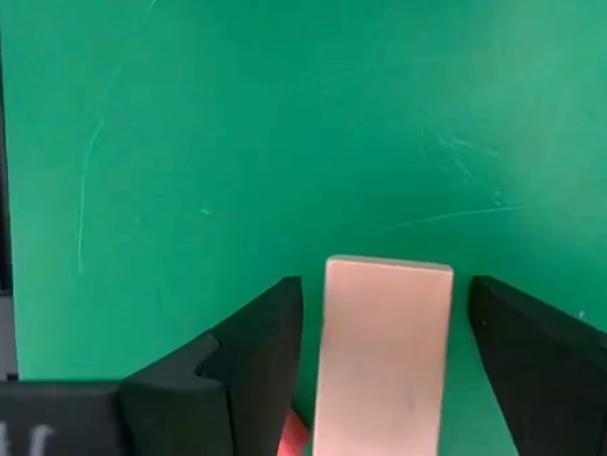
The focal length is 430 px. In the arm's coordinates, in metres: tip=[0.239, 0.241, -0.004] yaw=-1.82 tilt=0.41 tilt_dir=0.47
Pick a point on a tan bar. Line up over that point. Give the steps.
Tan bar: pixel (388, 295)
Spot straight below the gripper: (385, 293)
Offset right in the image: about 0.003 m
Offset up in the image: about 0.004 m
Image right, in the arm's axes = (cos(yaw), sin(yaw)) = (cos(-1.82), sin(-1.82)) = (-0.247, -0.969)
Image up, in the arm's axes = (-sin(yaw), cos(yaw)) = (0.969, -0.247)
Move = offset right * image right + offset up * image up = 0.003 * (-0.247, -0.969) + 0.004 * (0.969, -0.247) = (0.003, -0.004) m
Target = tip + move = (0.239, 0.241) + (0.003, -0.004) = (0.242, 0.237) m
Length of the move = sqrt(0.003^2 + (-0.004)^2) = 0.005 m
Lined up to begin with (within 0.02 m)? 0.005 < 0.02, so yes
